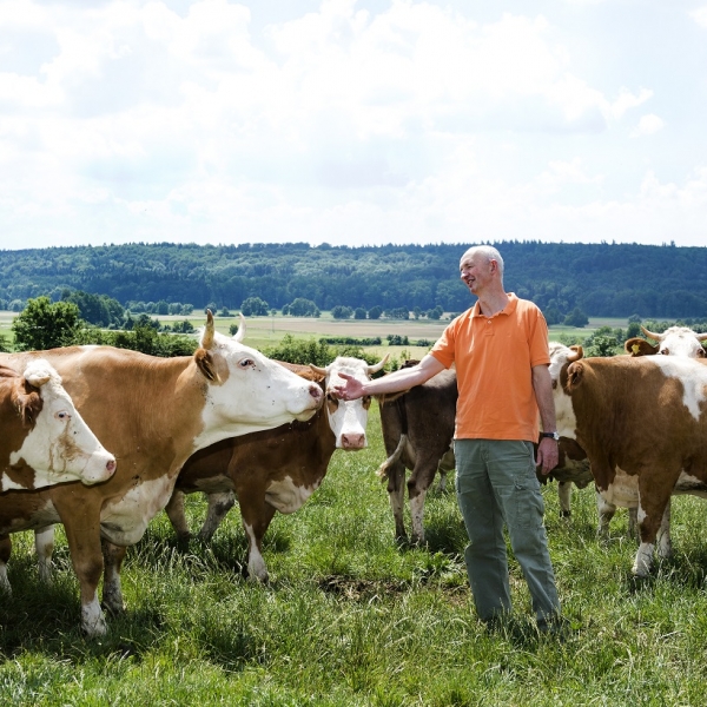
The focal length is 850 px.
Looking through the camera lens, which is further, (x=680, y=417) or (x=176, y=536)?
(x=176, y=536)

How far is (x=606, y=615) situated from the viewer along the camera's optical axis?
254 inches

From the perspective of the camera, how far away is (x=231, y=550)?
871 centimetres

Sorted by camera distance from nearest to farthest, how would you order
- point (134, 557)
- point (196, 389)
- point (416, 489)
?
point (196, 389), point (134, 557), point (416, 489)

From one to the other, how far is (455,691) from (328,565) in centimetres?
321

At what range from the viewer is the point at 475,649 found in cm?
585

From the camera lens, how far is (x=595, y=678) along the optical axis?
5414 millimetres

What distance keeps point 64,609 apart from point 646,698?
4.42 metres

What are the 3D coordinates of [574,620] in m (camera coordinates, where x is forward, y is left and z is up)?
(6.36, -1.64, -1.99)

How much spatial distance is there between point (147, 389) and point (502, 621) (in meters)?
3.27

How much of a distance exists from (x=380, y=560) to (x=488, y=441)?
2809 millimetres

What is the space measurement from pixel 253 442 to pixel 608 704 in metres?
4.30

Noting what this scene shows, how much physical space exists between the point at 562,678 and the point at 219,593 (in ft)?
9.57

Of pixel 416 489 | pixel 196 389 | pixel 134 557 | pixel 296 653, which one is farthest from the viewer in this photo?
pixel 416 489

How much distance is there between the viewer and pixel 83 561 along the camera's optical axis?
6.34 meters

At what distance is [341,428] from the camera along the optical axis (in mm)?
8016

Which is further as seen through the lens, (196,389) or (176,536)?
(176,536)

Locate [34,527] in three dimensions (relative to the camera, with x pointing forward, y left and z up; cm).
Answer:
(686, 256, -140)

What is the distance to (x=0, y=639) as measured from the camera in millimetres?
6250

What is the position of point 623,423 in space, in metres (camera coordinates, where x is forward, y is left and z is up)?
(7.86, -2.49, -0.64)

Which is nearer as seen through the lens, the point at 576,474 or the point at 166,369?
the point at 166,369

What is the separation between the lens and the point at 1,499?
6461 mm

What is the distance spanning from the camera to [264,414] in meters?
6.72
